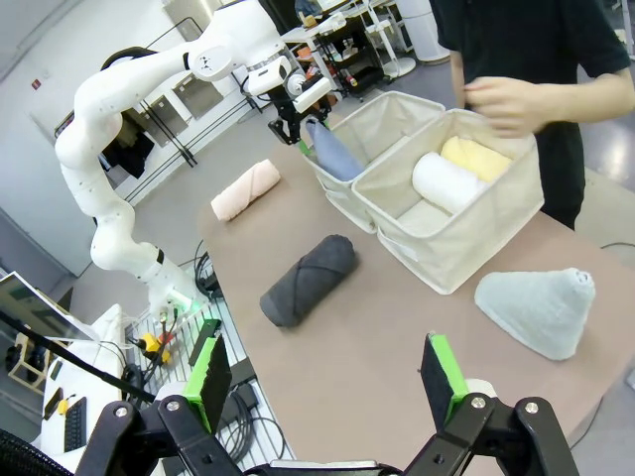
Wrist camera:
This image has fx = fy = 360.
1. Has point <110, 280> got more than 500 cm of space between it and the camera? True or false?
false
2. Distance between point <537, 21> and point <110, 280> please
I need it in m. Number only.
4.050
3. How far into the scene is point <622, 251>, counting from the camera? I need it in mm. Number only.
1199
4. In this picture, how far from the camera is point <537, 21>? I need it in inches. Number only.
17.3
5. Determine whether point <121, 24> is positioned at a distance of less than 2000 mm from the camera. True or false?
false
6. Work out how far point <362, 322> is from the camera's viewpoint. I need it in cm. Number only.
61.8
